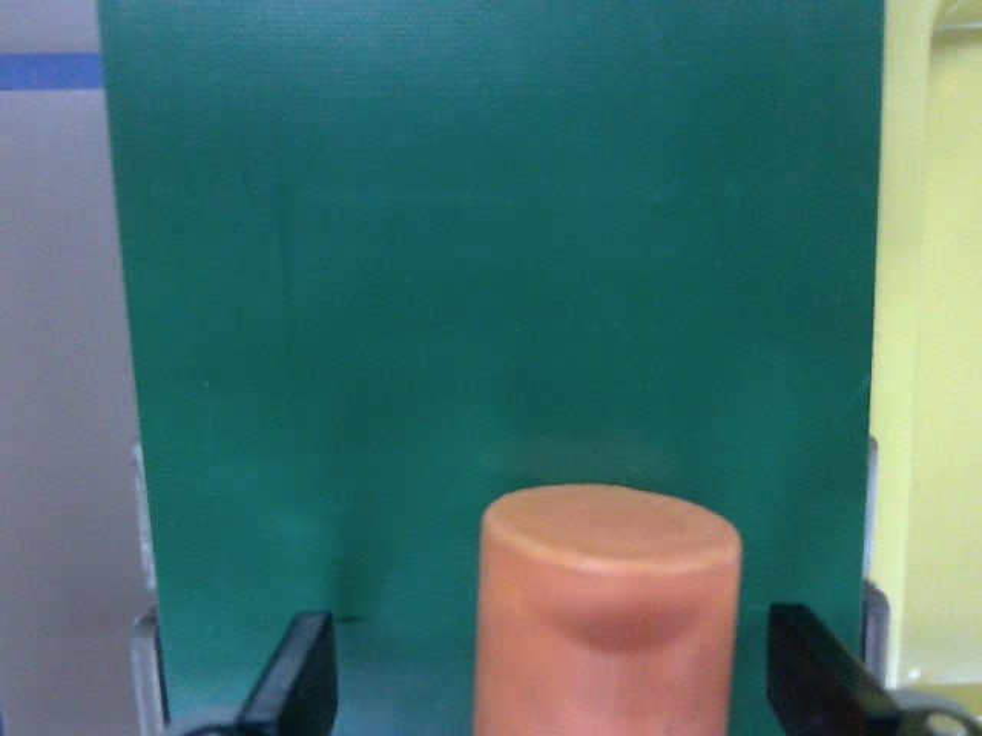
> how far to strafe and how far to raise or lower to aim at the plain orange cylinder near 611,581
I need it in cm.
In the wrist camera view, aligning the jaws with the plain orange cylinder near 611,581 takes a move of 0.9 centimetres right and 2.4 centimetres up.
